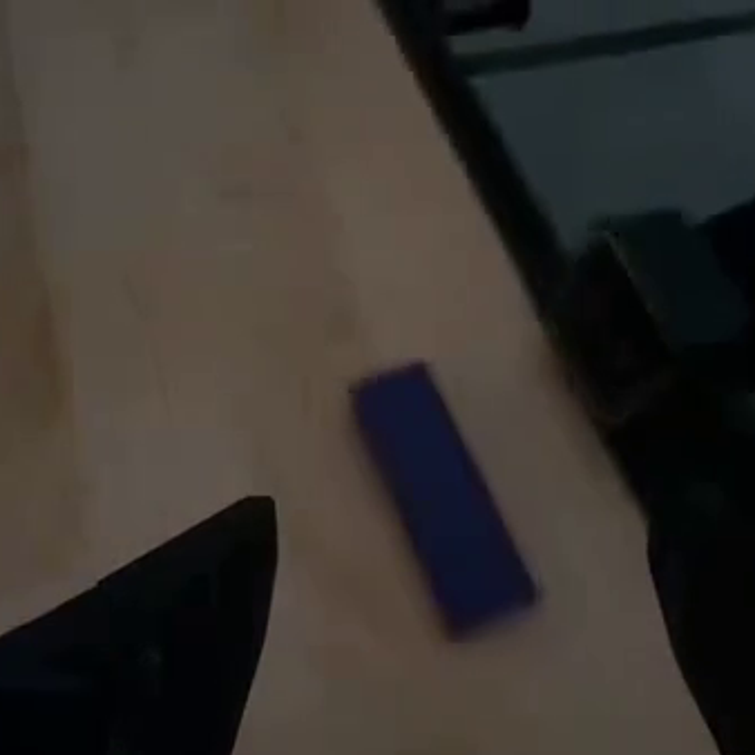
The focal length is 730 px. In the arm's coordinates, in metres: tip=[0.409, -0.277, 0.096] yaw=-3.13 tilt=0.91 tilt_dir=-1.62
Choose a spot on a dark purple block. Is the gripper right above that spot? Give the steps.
Dark purple block: at (481, 588)
Where the gripper would land: (414, 667)
Offset right in the image ≈ 0.016 m
Offset up in the image ≈ 0.017 m
Image right, in the arm's axes = (cos(yaw), sin(yaw)) = (cos(-3.13), sin(-3.13)) = (-1.000, -0.012)
Image up, in the arm's axes = (-sin(yaw), cos(yaw)) = (0.012, -1.000)
Move = offset right * image right + offset up * image up = 0.016 * (-1.000, -0.012) + 0.017 * (0.012, -1.000) = (-0.016, -0.017) m
Target = tip + move = (0.409, -0.277) + (-0.016, -0.017) = (0.393, -0.294) m
Length of the move = sqrt((-0.016)^2 + (-0.017)^2) = 0.023 m
Lined up (within 0.02 m)? 0.023 >= 0.02, so no
